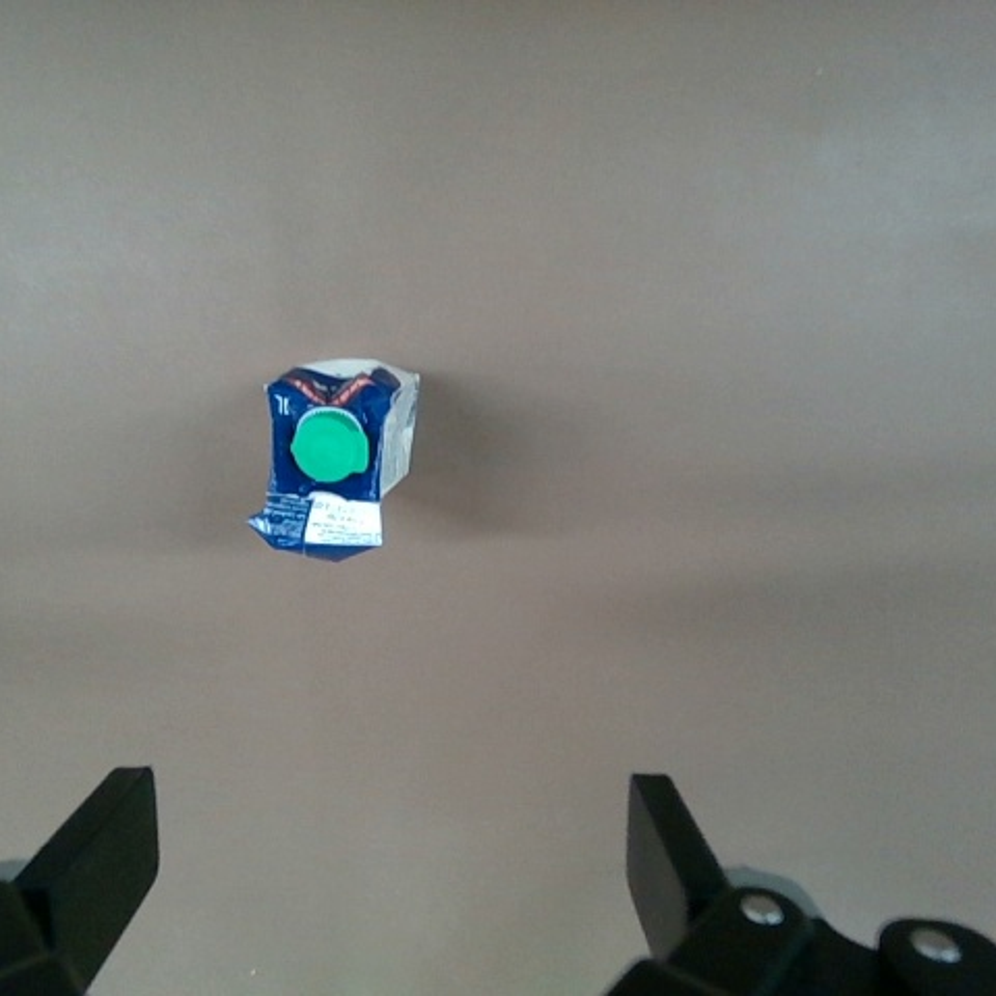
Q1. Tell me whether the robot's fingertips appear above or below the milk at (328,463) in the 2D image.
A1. In the 2D image, the robot's fingertips are below the milk at (328,463).

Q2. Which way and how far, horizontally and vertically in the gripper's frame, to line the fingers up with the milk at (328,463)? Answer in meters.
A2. The gripper should go 0.043m left and 0.053m up.

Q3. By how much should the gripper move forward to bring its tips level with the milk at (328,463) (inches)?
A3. Around 8.1in forward.

